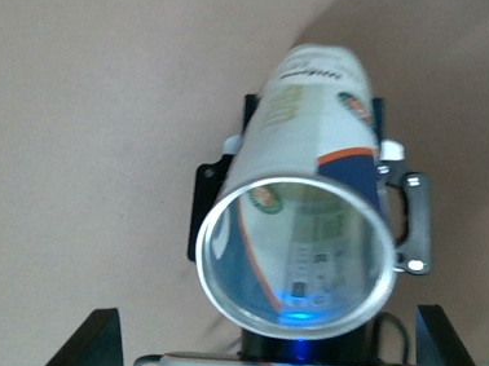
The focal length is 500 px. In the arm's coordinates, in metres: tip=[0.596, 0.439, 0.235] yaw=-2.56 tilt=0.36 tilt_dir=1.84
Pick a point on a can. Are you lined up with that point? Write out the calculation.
Can: pixel (294, 247)
Going straight down, the gripper lands at: (319, 73)
Gap right in the image ≈ 0.000 m
Gap up in the image ≈ -0.023 m
Image right, in the arm's axes = (cos(yaw), sin(yaw)) = (cos(-2.56), sin(-2.56)) = (-0.836, -0.549)
Image up, in the arm's axes = (-sin(yaw), cos(yaw)) = (0.549, -0.836)
Move = gap right * image right + gap up * image up = 0.000 * (-0.836, -0.549) + (-0.023) * (0.549, -0.836) = (-0.013, 0.019) m
New position = tip + move = (0.596, 0.439) + (-0.013, 0.019) = (0.583, 0.458) m
Distance to move = sqrt((-0.013)^2 + 0.019^2) = 0.023 m
Lined up (within 0.02 m)? 0.023 >= 0.02, so no
